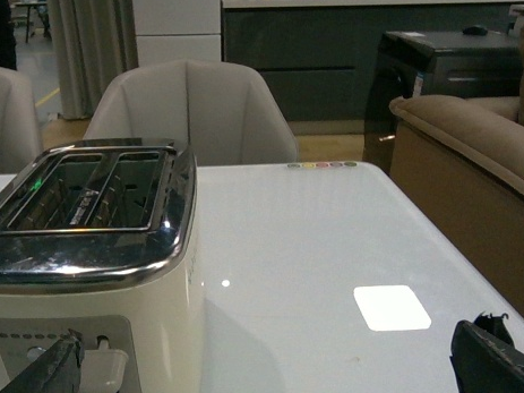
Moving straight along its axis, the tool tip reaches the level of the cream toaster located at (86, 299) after 13 centimetres.
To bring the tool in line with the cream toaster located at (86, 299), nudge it left.
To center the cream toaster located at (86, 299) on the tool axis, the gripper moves 8 centimetres to the left and 9 centimetres down.
